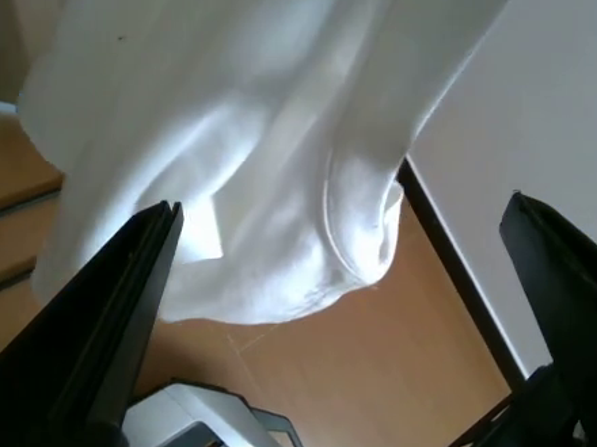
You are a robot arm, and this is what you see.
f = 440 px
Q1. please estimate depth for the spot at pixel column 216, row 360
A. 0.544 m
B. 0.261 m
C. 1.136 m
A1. C

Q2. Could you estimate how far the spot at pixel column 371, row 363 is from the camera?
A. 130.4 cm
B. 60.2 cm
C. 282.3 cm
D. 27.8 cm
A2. A

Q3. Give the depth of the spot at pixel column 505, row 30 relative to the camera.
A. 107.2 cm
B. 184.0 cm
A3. A

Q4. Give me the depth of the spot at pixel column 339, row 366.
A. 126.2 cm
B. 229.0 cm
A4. A

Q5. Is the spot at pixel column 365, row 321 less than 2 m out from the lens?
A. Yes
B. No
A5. A

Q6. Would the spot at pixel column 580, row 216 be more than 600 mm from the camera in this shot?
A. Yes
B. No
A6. A

